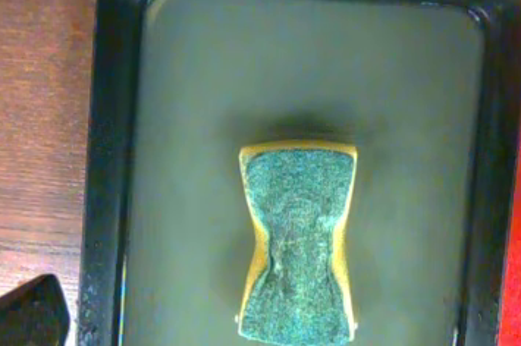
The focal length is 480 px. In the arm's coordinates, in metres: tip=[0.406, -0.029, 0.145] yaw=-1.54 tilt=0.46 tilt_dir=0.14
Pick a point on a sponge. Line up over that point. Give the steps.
Sponge: at (297, 172)
Spot straight below the gripper: (315, 203)
Offset right in the image ≈ -0.009 m
Offset up in the image ≈ 0.014 m
Image right, in the arm's axes = (cos(yaw), sin(yaw)) = (cos(-1.54), sin(-1.54)) = (0.031, -1.000)
Image up, in the arm's axes = (-sin(yaw), cos(yaw)) = (1.000, 0.031)
Move = offset right · image right + offset up · image up = -0.009 · (0.031, -1.000) + 0.014 · (1.000, 0.031) = (0.014, 0.009) m
Target = tip + move = (0.406, -0.029) + (0.014, 0.009) = (0.420, -0.020) m
Length of the move = √(0.014² + 0.009²) = 0.017 m
Lined up already (within 0.02 m)? 0.017 < 0.02, so yes
